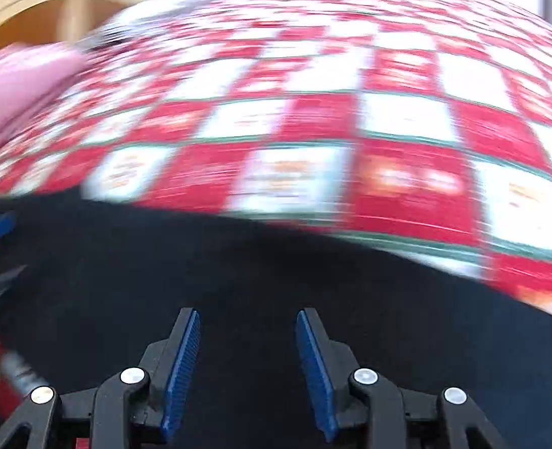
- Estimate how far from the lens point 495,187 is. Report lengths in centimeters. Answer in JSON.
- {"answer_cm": 18.8}
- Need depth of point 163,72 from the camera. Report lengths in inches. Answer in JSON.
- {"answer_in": 19.7}
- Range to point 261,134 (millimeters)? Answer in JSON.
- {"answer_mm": 290}
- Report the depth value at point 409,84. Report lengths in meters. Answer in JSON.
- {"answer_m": 0.311}
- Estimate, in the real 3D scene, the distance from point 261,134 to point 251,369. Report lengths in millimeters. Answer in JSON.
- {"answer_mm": 219}
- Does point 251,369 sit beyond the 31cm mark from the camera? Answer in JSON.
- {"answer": false}
